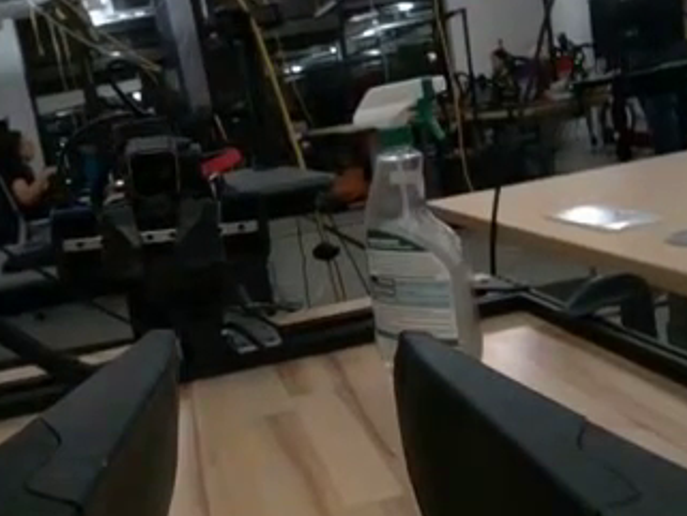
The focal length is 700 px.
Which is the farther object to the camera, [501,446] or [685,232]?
[685,232]

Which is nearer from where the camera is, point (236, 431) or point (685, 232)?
point (236, 431)

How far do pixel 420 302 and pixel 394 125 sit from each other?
0.165m

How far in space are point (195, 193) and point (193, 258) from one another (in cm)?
8.4

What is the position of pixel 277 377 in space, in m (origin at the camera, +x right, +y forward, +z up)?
(-0.072, 0.738, -0.126)

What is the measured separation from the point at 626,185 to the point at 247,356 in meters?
0.895

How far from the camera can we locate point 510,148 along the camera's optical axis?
490.8cm

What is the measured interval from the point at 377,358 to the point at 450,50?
511.8 centimetres

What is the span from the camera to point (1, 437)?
0.657 metres

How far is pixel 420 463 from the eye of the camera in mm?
98

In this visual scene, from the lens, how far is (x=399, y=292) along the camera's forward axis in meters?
0.685

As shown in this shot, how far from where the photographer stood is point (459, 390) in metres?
0.087

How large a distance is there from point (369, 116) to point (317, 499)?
13.79 inches

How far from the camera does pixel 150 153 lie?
0.611 m

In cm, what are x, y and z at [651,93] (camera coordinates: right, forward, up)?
(168.8, 423.1, 92.6)

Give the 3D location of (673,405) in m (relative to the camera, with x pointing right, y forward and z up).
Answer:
(0.242, 0.577, -0.110)

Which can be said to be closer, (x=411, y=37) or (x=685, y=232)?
(x=685, y=232)

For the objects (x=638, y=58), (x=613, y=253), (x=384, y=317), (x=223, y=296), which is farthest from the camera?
(x=638, y=58)

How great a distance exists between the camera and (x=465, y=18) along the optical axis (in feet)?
18.346

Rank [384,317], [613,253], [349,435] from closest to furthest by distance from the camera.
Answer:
[349,435]
[384,317]
[613,253]

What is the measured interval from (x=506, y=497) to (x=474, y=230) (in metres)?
1.231

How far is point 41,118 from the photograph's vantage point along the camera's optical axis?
4827 millimetres

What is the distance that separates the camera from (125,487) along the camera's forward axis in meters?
0.071
